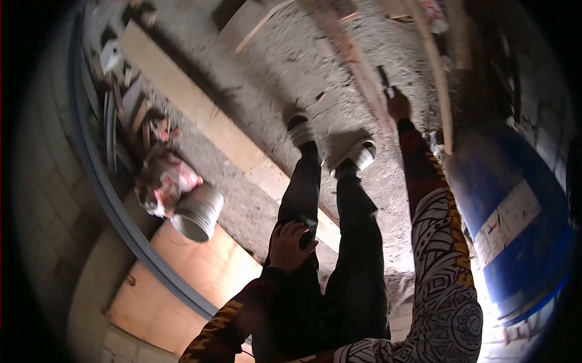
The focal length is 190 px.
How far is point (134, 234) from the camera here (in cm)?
74.9

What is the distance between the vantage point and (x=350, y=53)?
0.53m

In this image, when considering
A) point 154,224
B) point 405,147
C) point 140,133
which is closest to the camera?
point 405,147

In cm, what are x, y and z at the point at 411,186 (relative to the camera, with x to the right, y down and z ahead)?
(21.8, 0.9, 30.7)

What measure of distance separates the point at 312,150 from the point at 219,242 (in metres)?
1.14

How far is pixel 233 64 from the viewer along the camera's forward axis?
666 millimetres

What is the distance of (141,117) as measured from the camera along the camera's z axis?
0.83 meters

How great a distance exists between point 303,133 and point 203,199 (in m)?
0.79

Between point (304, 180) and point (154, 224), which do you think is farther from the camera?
point (154, 224)

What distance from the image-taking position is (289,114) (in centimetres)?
80.7

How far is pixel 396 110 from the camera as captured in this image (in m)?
0.40

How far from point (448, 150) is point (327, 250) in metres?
1.26

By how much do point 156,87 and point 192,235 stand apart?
0.98 metres

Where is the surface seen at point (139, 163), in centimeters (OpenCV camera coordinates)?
(-105.5, -12.1, 91.0)

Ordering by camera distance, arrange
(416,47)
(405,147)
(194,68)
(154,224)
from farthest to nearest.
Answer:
(154,224) > (194,68) > (416,47) > (405,147)

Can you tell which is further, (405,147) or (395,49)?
(395,49)

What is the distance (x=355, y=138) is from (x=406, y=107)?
43.7 cm

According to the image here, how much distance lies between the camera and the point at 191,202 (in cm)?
110.4

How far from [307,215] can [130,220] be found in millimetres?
1023

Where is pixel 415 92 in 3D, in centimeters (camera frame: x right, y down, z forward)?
(51.7, -38.8, 61.8)

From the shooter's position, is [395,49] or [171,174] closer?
[395,49]

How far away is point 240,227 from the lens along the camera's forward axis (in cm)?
150.4

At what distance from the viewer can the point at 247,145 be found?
831 millimetres
